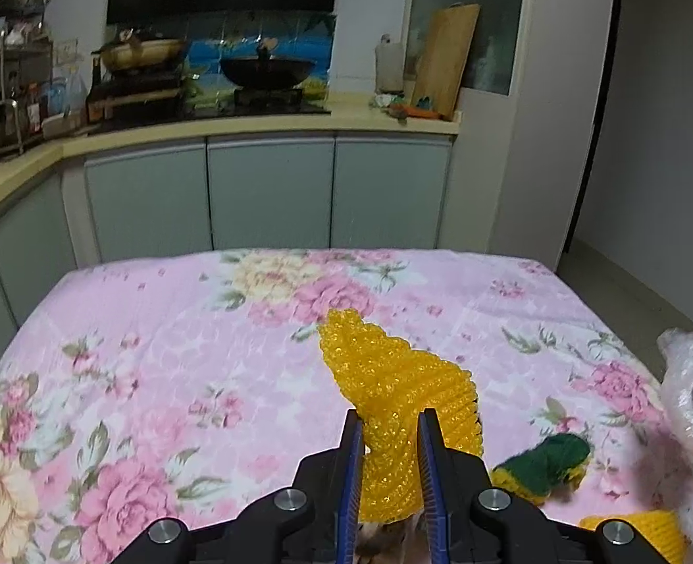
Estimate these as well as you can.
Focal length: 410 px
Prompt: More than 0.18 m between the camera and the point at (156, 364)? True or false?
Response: true

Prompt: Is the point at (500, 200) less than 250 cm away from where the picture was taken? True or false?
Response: true

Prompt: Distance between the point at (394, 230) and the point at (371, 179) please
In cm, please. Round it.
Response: about 20 cm

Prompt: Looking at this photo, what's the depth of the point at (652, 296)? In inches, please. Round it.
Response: about 72 in

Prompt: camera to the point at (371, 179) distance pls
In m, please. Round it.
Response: about 1.22 m

